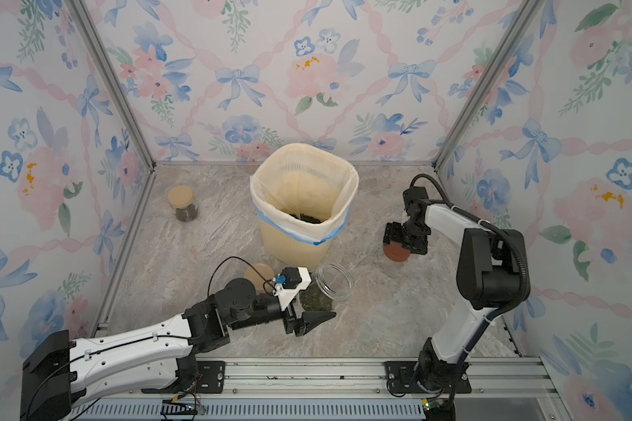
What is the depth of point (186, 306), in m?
0.875
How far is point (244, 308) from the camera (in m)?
0.511
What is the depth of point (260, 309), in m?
0.582
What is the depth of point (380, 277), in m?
0.932
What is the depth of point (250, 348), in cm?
80.5
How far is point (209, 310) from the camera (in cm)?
58.0
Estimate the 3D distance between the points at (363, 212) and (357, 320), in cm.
38.9
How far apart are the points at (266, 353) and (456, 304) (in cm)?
47.8
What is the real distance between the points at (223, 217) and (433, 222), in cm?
66.6
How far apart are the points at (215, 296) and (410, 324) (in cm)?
60.8
